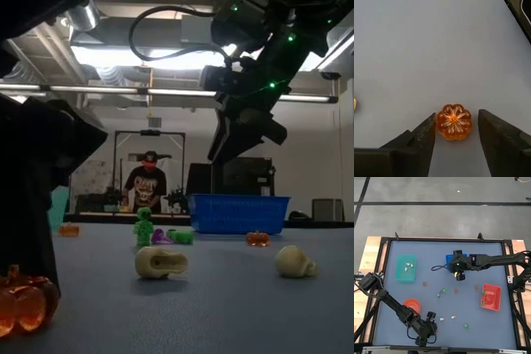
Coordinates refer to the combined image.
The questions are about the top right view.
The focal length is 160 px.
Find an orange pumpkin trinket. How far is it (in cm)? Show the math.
Location: (453, 122)
Endpoints: (454, 103), (454, 140)
Size in pixels = 140 - 103 = 37 px
True size ≈ 2.3 cm
Depth = focal length × true size / size in pixels = 160 × 2.3 / 37 = 9.9 cm
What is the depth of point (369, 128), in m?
0.107
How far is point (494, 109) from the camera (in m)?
0.112
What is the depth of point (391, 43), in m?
0.130
